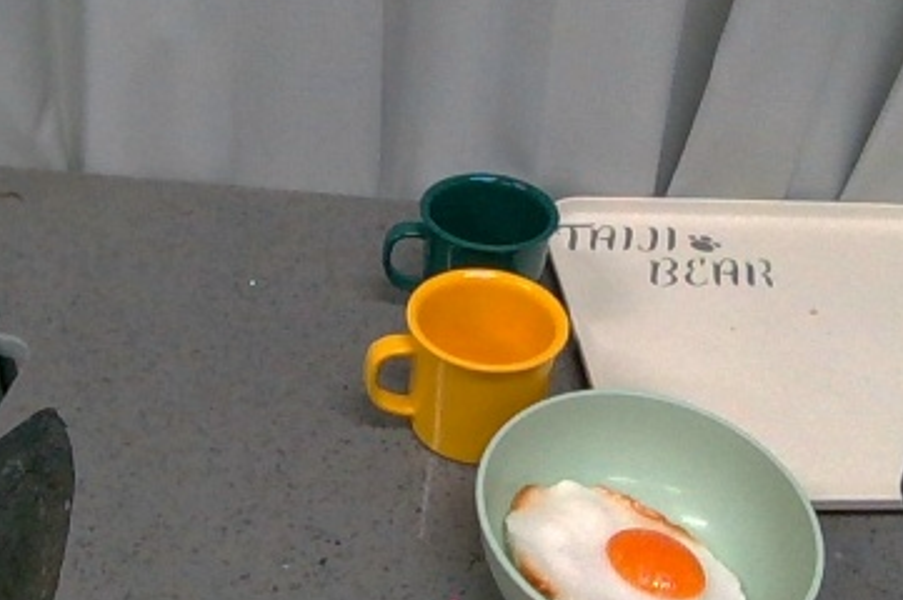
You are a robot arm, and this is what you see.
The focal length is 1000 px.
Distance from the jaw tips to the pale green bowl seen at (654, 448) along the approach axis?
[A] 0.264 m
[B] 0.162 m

[A]

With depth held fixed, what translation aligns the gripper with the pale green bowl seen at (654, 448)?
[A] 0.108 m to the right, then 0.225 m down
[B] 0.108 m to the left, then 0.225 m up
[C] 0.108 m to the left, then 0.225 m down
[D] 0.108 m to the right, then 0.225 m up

[A]

